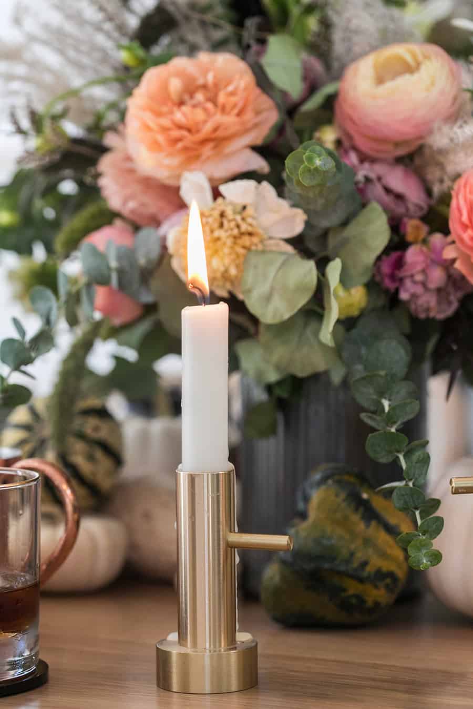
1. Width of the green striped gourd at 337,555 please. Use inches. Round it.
about 3 in
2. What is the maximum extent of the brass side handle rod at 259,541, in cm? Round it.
about 3 cm
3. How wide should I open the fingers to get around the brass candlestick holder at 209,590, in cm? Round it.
about 5 cm
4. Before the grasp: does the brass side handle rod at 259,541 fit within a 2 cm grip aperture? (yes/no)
yes
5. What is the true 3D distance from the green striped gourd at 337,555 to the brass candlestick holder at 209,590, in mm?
about 117 mm
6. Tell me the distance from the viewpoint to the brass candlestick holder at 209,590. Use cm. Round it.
about 59 cm
